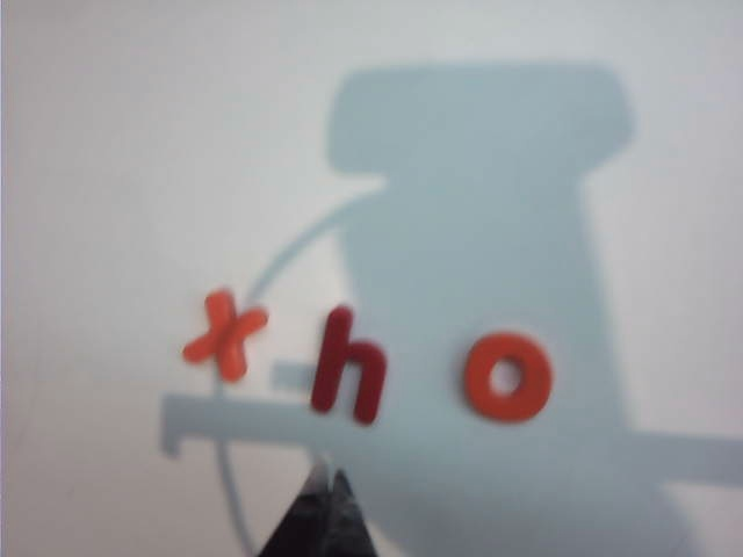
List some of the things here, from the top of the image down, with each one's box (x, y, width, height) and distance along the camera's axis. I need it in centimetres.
red letter x: [182, 290, 86, 92]; 16.3 cm
red letter h: [311, 306, 76, 119]; 15.8 cm
red letter o: [464, 333, 87, 89]; 14.9 cm

